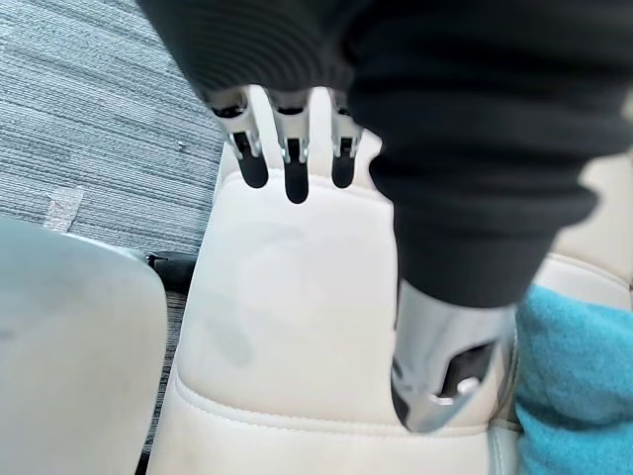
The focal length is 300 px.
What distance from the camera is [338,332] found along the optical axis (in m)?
0.221

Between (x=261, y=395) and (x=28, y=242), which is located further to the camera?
(x=261, y=395)

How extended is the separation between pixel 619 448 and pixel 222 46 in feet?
1.174

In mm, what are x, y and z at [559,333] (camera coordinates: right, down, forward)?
(205, 78, 262)

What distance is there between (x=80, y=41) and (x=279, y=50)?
734 millimetres

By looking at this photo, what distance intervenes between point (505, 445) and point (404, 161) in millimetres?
330

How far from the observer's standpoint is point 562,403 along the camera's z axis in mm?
259

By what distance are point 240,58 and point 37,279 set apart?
17.3 centimetres

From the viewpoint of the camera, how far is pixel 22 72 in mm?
507

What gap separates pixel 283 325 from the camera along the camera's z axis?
8.60 inches

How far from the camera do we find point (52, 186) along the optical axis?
508mm

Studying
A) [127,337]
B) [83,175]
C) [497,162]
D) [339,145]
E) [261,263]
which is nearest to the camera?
[497,162]

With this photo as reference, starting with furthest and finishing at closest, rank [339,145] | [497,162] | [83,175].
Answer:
[83,175], [339,145], [497,162]

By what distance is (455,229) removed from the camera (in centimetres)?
6.1

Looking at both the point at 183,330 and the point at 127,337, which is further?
the point at 183,330

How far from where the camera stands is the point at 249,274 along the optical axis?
23.1 cm

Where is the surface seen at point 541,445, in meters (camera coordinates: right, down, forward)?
(0.194, 0.180, 0.267)

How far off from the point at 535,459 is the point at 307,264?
27.8 cm

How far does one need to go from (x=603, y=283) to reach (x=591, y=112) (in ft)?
1.456

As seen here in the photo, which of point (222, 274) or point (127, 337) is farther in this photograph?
point (222, 274)

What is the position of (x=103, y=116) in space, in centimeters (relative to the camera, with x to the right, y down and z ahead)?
(-40.5, -23.6, 54.5)

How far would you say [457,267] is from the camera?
0.065 m

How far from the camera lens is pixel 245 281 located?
0.231 meters
